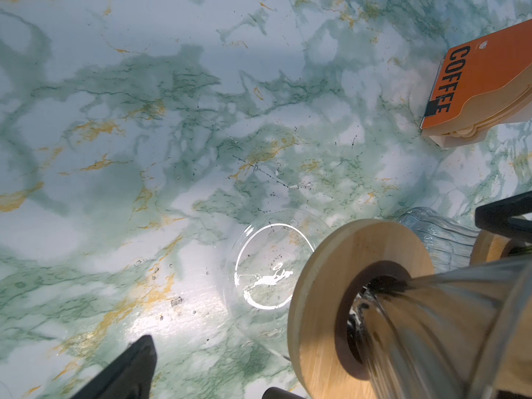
Input: How far left or right of the fingertips is the wooden collar near x=319, y=307? Tell me briefly.
Output: My estimate is 2.2 centimeters right.
Input: left or right of the jaws: the orange box near x=496, y=76
Tell me briefly.
Output: That's right.
Input: How much does the wrist need to advance for the fingertips to be even with the wooden collar near x=319, y=307? Tell me briefly.
Output: 2.3 centimeters ahead.
Input: Along the direction of approach, how far does the orange box near x=496, y=76 lie ahead of the tips? Tell me briefly.
Output: 22.8 centimeters more.
Input: Determine the vertical component, in the gripper camera image, of the orange box near x=496, y=76's offset from the gripper's pointing line. Tell me briefly.
Output: I'd say 8.3 centimeters up.
